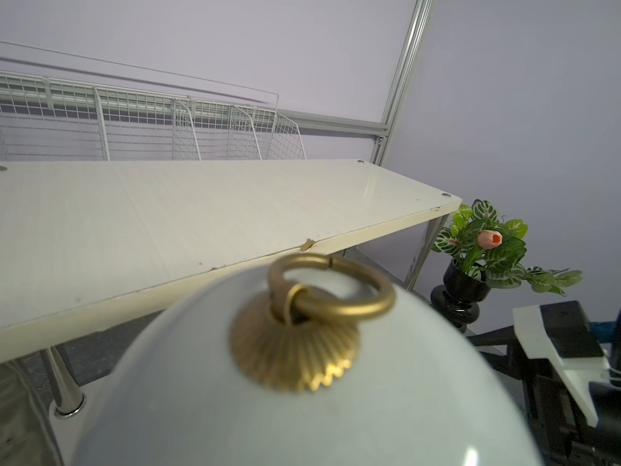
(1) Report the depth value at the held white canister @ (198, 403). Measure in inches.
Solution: 1.9in
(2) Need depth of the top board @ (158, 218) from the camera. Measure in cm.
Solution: 17.3cm
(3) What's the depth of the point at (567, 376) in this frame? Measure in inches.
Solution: 8.4in
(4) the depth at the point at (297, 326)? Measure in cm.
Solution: 6.4cm
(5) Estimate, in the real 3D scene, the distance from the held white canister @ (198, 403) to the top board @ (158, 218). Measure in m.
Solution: 0.155m
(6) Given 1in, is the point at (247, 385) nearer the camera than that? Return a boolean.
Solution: False
